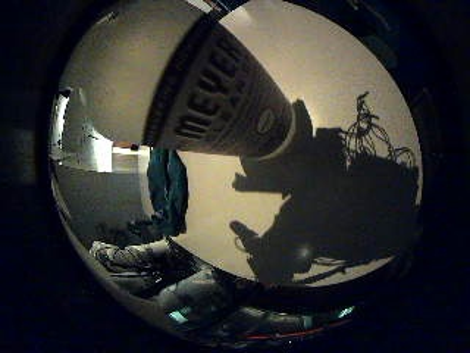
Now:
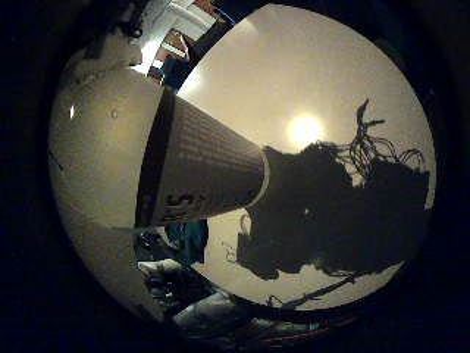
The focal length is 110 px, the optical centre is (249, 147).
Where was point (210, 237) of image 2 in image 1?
[193, 199]
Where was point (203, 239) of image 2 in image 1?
[183, 200]
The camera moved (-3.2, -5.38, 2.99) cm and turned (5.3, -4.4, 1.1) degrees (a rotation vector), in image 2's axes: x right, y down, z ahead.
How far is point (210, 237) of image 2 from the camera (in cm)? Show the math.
Match in image 1: (193, 199)
Lens distortion: too large to triangulate
Estimated depth ≈ 18.5 cm
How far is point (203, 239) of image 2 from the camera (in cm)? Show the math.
Match in image 1: (183, 200)
Lens distortion: too large to triangulate
Estimated depth ≈ 18.2 cm
